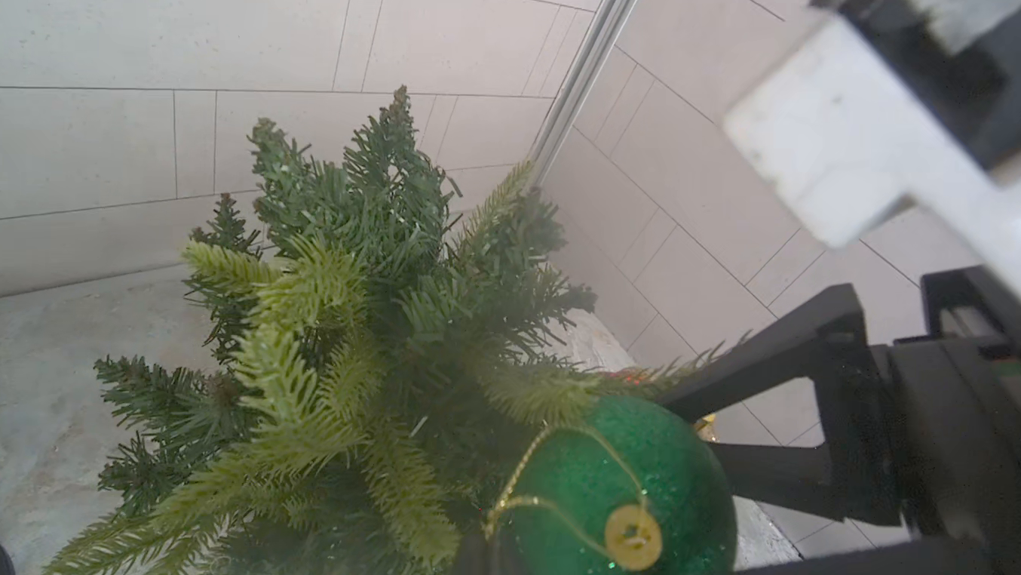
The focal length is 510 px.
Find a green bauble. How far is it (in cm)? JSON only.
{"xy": [571, 475], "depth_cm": 13.0}
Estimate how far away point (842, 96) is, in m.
0.063
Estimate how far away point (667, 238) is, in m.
0.756
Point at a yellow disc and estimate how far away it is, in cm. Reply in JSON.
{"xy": [632, 529], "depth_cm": 11.7}
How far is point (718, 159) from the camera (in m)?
0.680
